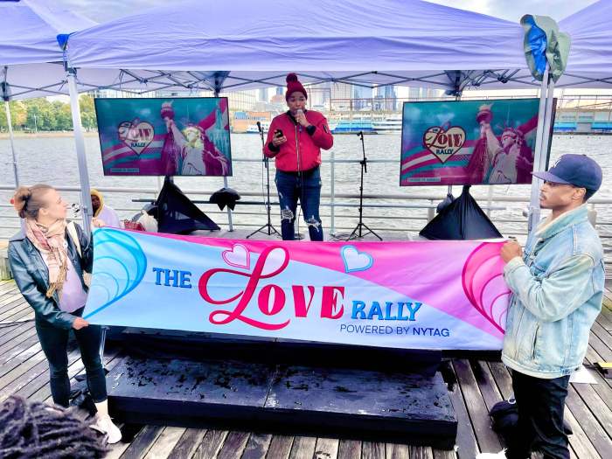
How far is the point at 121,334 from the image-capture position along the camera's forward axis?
3730mm

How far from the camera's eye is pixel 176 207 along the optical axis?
607cm

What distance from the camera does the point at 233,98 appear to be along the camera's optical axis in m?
7.61

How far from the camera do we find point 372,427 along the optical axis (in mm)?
2756

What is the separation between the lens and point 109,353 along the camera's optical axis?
385 centimetres

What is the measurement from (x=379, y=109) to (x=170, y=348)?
23.1 ft

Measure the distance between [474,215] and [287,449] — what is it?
3860 mm

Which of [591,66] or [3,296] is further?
[3,296]

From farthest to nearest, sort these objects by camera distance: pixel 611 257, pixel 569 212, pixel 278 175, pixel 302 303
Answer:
pixel 611 257 > pixel 278 175 > pixel 302 303 > pixel 569 212

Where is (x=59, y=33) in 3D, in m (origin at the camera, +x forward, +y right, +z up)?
(3.46, -1.97, 1.57)

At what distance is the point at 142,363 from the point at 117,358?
0.53 m

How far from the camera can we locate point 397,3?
377 centimetres

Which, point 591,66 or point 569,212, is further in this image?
point 591,66

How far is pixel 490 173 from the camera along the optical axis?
5562mm

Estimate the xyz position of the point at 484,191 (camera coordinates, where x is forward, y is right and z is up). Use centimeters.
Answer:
(2027, 842, 181)

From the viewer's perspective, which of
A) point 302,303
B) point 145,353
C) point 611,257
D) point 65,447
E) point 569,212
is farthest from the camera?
point 611,257

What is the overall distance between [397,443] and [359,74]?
4454 mm

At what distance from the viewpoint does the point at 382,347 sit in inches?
125

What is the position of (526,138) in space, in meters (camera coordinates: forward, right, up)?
(5.42, 2.78, 1.14)

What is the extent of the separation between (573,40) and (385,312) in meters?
2.45

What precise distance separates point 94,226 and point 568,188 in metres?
2.98

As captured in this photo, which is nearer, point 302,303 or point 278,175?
point 302,303

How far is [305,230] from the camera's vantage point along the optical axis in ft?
21.8
